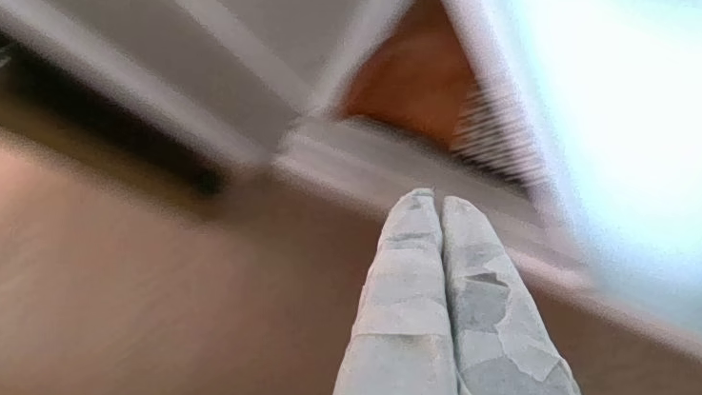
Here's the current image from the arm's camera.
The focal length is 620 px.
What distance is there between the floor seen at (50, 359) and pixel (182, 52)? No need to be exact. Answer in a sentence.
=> They're about 69 centimeters apart.
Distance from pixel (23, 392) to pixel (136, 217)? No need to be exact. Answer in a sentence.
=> It comes to 39 centimeters.
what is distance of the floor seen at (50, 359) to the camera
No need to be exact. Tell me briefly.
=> Somewhere near 113 centimeters.
